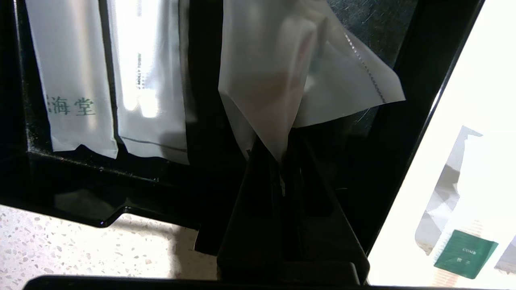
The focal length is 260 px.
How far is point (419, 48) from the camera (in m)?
0.114
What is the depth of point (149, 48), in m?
0.124
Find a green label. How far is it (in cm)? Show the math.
Pixel: (468, 250)
Edge pixels: (444, 247), (485, 261)
Size in pixels = √((485 - 444)² + (261 - 247)²) = 43 px
Physical size ≈ 2.8 cm
Distance from the camera = focal length × physical size / size in pixels = 260 × 2.8 / 43 = 16.9 cm
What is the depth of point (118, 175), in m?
0.159
